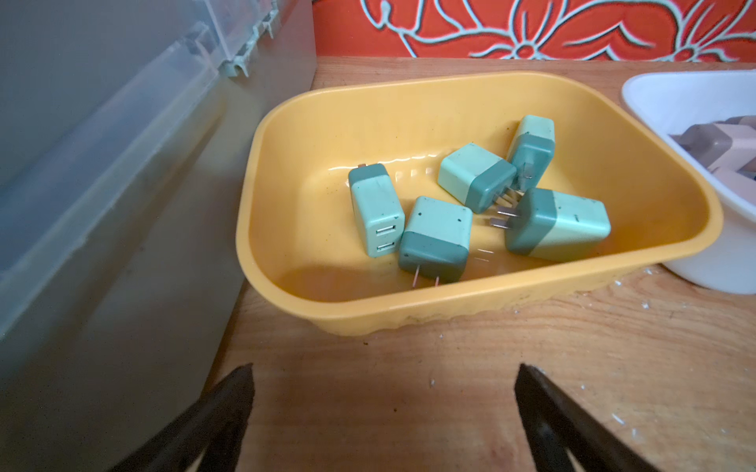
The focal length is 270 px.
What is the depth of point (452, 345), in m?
0.157
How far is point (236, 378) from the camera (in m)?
0.086
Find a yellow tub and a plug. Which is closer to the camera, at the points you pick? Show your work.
Yellow tub: at (397, 125), depth ≈ 22.3 cm
Plug: at (379, 215), depth ≈ 15.9 cm
Depths: 15.9 < 22.3
Closer to the camera: plug
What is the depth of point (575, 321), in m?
0.165
